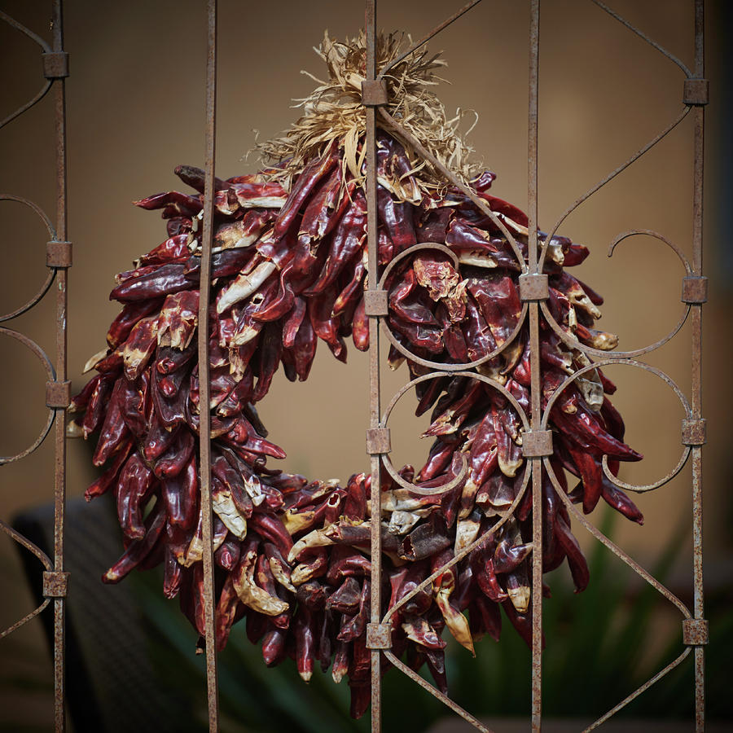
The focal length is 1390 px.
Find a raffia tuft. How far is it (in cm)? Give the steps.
Position in the image: (351, 114)
Opposite edges: (256, 145), (463, 112)
Span in the image = √((463 − 256)² + (145 − 112)²) = 210 px
Real span ≈ 16.5 cm
Distance = focal length × real span ÷ span in the image = 1390 × 16.5 ÷ 210 = 109.2 cm
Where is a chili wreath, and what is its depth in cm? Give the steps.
Position in the image: (284, 327)
Opposite edges: (353, 39), (353, 713)
Span in the image = 713 − 39 = 674 px
Real span ≈ 53.0 cm
Distance = focal length × real span ÷ span in the image = 1390 × 53.0 ÷ 674 = 109.3 cm
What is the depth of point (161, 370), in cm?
108.4
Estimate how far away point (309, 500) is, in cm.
113.7
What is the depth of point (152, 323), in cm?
109.8
